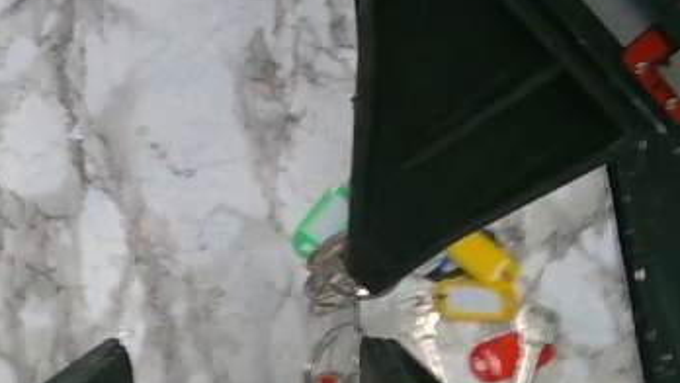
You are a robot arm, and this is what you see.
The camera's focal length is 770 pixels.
<question>In pixel coordinates where y counts downward from the top row, which of the green tag seen at (329, 215) or the yellow key seen at (460, 297) has the larger y value?
(A) the yellow key
(B) the green tag</question>
<answer>(A) the yellow key</answer>
<question>With x counting up from the image's left edge, would assigning the green tag seen at (329, 215)'s x to the yellow key seen at (460, 297) by mistake give an x that is too small or too large?
(A) too large
(B) too small</question>
<answer>(B) too small</answer>
<question>Quick one: tapping the yellow key seen at (460, 297) to move it farther from the green tag seen at (329, 215). left or right side, as seen in the image?
(A) left
(B) right</question>
<answer>(A) left</answer>
<question>If pixel rows were numbered from the bottom of the photo upward, which of the yellow key seen at (460, 297) or the green tag seen at (329, 215) would sit on a higher-numbered row?
(A) the green tag
(B) the yellow key</question>
<answer>(A) the green tag</answer>
